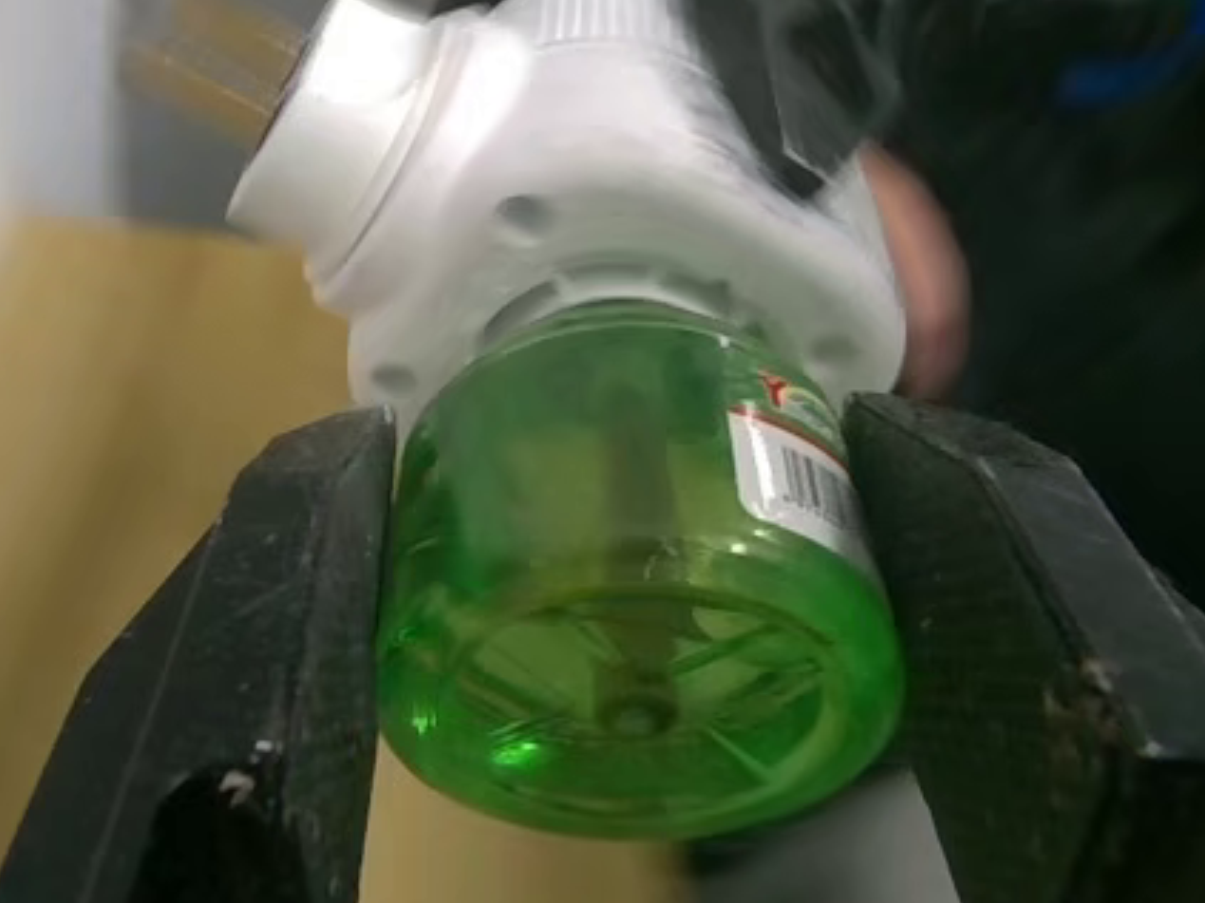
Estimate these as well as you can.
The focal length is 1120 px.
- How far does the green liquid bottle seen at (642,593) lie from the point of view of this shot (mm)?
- 77 millimetres, roughly.
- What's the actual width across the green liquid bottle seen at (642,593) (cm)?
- That'd be about 3.7 centimetres.
